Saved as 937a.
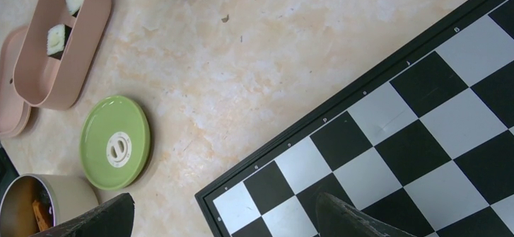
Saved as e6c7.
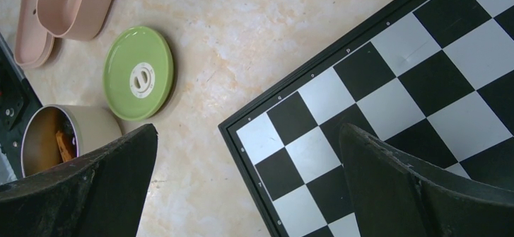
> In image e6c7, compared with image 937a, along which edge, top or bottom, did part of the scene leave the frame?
top
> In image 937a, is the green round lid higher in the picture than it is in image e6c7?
no
